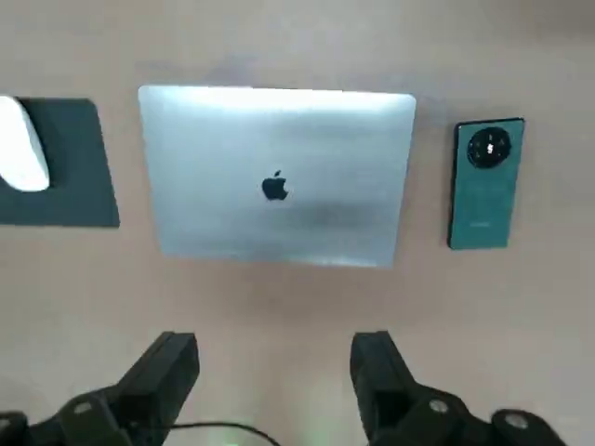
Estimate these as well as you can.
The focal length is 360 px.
Would it be a mistake to say the laptop is smaller than the phone?
=> Yes.
From this camera angle, which side of the phone should you search to find the laptop: left or right?
=> Left.
If the phone were used as a stand-in for the size of the laptop, would that underestimate or overestimate the size of the laptop?
=> Underestimate.
Measured horizontally, which side edge of the photo is a longer distance from the mouse: right or left?
=> Right.
Suppose the phone gets nudged to the left in the picture; would it end up more centred?
=> Yes.
Starting above the mouse, does the gripper need to move left in the image to reach the laptop?
=> No.
